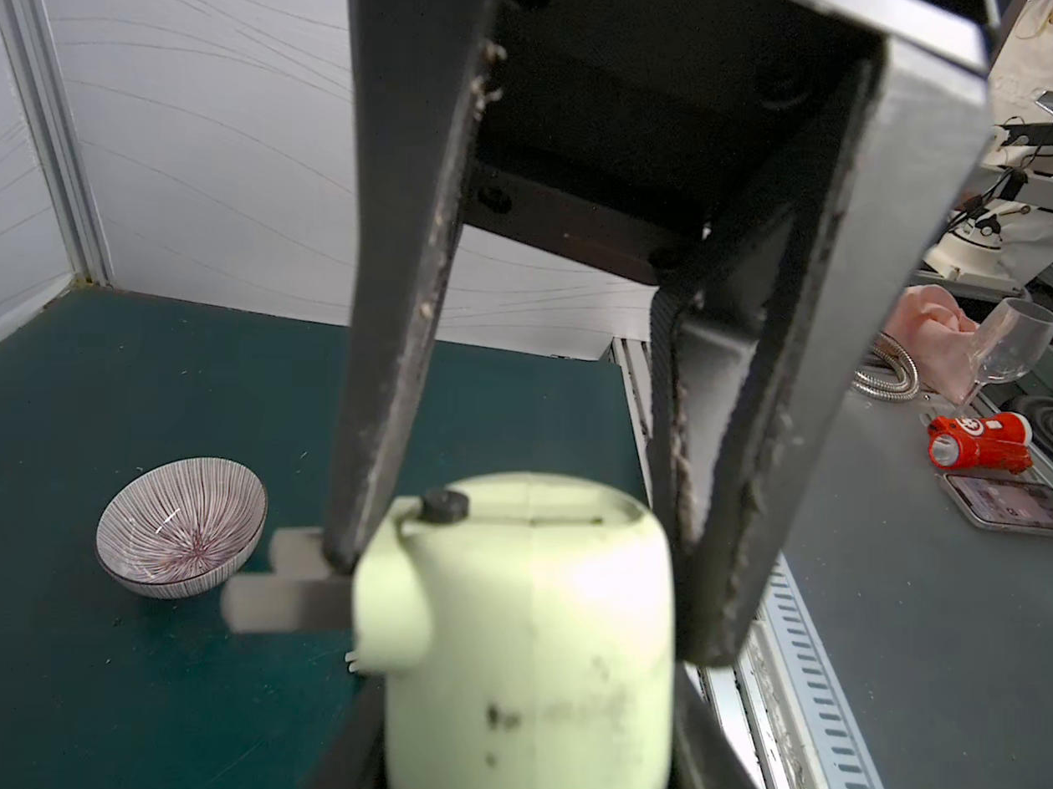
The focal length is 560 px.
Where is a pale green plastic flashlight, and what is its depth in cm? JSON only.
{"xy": [530, 704], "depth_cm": 6.2}
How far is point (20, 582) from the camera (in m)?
0.42
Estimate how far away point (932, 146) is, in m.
0.07
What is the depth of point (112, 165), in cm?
70.4
